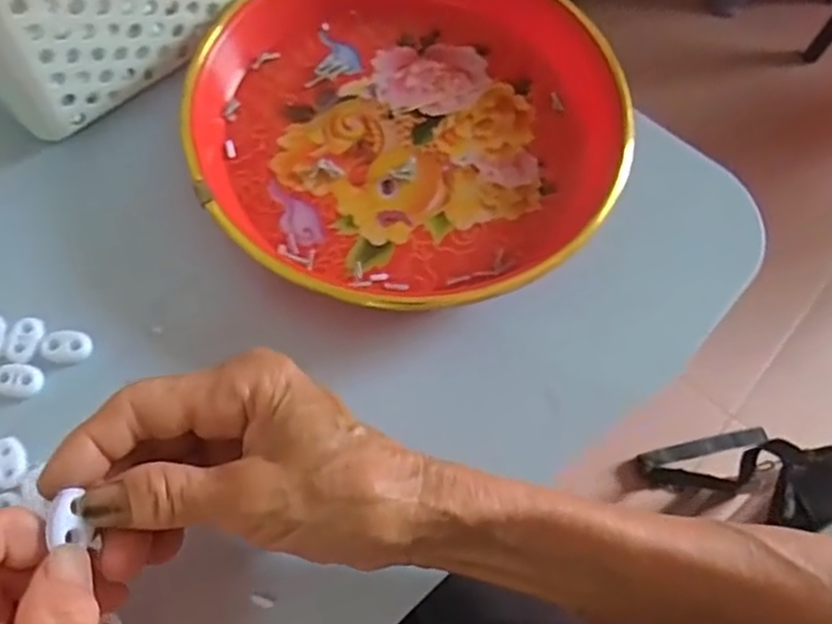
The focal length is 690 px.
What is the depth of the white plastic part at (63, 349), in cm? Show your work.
Opposite edges: (40, 348), (93, 348)
Real size ≈ 2.5 cm
Size in the image = 93 - 40 = 53 px
Distance from the camera = focal length · real size / size in the image = 690 · 2.5 / 53 = 32.5 cm
